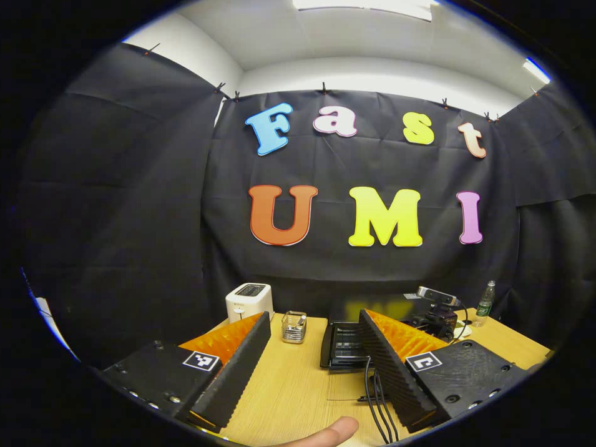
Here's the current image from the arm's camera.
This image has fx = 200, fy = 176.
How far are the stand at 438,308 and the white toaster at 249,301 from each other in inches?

20.9 in

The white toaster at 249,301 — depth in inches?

22.2 in

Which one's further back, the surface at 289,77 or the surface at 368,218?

the surface at 289,77

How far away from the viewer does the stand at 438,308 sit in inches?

13.4 in

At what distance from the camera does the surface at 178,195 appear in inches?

30.3 in

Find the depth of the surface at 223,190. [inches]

36.3 in

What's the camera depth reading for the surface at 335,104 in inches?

36.7 in

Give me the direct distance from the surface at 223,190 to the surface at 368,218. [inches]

27.6 in

